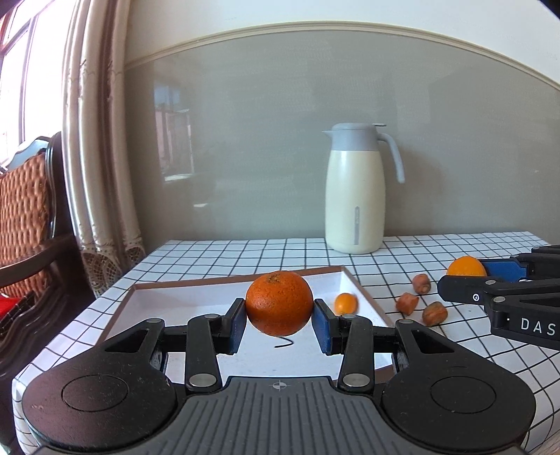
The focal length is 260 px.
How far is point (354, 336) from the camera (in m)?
0.084
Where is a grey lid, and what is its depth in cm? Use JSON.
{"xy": [354, 139], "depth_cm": 47.3}
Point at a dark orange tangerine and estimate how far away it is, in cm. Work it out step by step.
Location: (278, 302)
Edges: (272, 272), (287, 335)
Size in pixels = √((287 − 272)² + (335 − 272)²) = 65 px
Physical size ≈ 3.6 cm
Depth = focal length × physical size ÷ size in pixels = 260 × 3.6 ÷ 65 = 14.4 cm
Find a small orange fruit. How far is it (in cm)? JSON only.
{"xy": [344, 303], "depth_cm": 33.5}
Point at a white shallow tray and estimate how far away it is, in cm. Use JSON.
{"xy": [196, 301], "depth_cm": 37.8}
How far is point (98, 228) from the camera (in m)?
0.566
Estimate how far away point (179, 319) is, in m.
0.350
